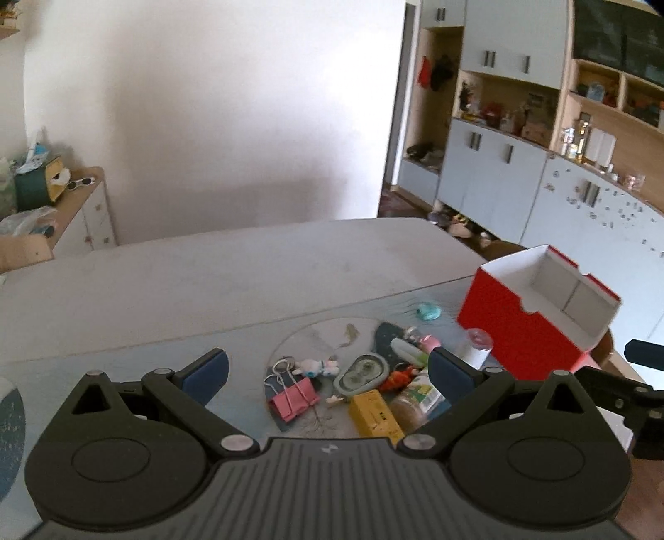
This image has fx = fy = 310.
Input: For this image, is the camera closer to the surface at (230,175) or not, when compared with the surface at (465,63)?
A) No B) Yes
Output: B) Yes
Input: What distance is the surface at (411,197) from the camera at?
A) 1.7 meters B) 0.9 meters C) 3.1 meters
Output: C) 3.1 meters
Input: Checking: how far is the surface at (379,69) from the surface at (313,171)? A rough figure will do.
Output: 0.6 meters
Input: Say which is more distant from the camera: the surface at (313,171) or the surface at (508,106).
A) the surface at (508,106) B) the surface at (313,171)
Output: A) the surface at (508,106)
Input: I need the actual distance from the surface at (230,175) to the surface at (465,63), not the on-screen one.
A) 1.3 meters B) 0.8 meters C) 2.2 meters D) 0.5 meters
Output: C) 2.2 meters
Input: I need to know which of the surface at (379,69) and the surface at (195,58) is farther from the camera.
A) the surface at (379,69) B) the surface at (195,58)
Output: A) the surface at (379,69)
